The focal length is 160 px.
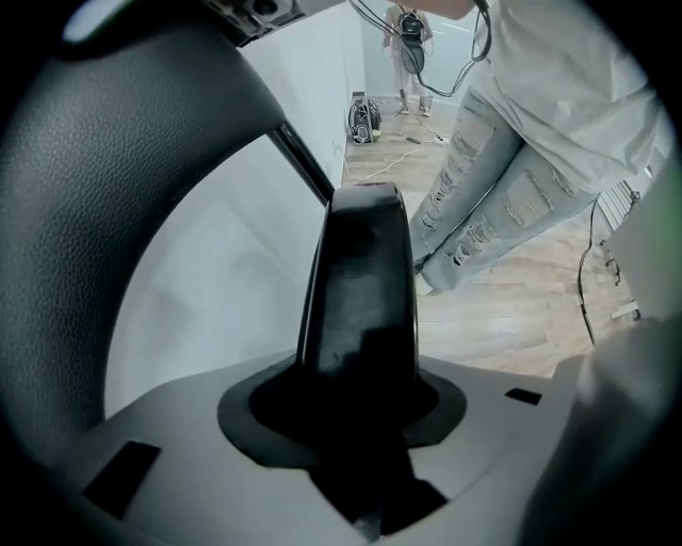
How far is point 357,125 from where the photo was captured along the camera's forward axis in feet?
4.026

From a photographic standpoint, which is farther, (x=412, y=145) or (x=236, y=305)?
(x=412, y=145)

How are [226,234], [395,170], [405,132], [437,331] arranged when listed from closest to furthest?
[226,234] → [437,331] → [395,170] → [405,132]

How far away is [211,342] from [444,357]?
875 millimetres

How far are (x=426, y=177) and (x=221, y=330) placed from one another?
1.501m

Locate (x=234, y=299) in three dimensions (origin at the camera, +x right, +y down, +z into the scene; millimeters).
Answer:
(-150, 40, 202)

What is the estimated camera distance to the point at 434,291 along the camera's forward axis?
759mm

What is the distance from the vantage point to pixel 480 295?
0.718 metres

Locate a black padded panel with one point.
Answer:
[359,288]

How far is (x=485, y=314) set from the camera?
0.677 metres

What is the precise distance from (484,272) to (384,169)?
3.468ft

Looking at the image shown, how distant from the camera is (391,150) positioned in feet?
4.216

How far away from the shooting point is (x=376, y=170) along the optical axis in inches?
45.91

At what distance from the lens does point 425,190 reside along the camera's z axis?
1040mm

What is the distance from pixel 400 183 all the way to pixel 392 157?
40.3 cm

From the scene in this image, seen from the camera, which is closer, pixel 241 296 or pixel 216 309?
pixel 216 309

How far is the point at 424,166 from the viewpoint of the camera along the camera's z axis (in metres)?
1.158

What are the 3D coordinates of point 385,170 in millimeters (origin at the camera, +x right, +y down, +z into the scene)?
(358, -822, 1160)
